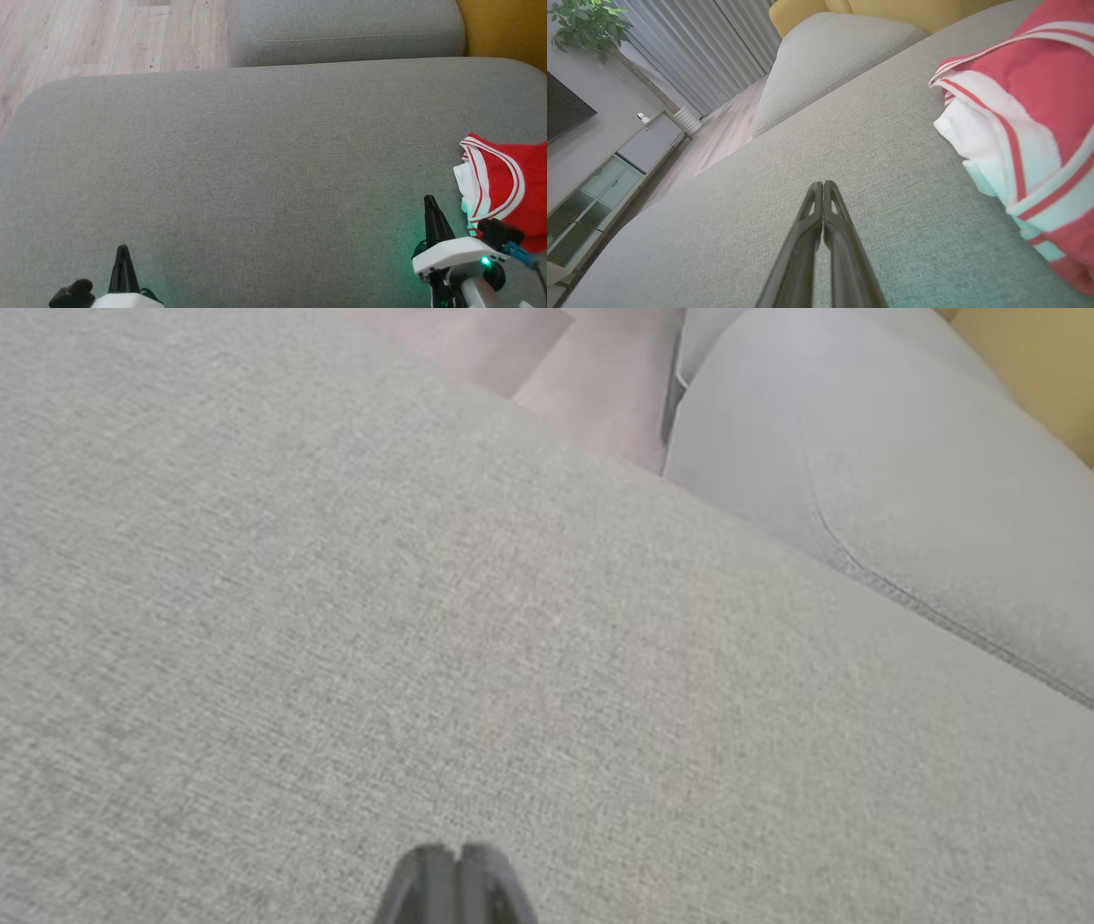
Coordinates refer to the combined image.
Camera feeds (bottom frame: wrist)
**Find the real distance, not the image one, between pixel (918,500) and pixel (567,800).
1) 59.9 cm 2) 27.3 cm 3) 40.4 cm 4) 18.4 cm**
1

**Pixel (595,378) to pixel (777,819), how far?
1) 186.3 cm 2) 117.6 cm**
1

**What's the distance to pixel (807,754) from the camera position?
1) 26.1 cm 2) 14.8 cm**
1

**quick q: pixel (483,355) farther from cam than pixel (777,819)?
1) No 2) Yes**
2

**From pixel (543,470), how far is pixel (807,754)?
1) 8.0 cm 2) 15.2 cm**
2

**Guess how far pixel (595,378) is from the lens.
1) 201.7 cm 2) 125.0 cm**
1

